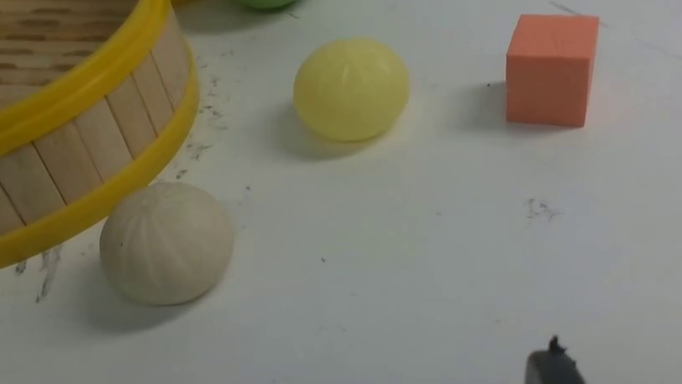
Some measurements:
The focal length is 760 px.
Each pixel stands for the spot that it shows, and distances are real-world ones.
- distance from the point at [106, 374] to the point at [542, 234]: 0.178 metres
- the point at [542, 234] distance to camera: 0.301 metres
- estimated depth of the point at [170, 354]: 0.289 metres
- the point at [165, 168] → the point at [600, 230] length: 0.202 metres
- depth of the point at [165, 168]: 0.372 metres
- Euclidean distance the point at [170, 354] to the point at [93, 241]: 0.081 metres
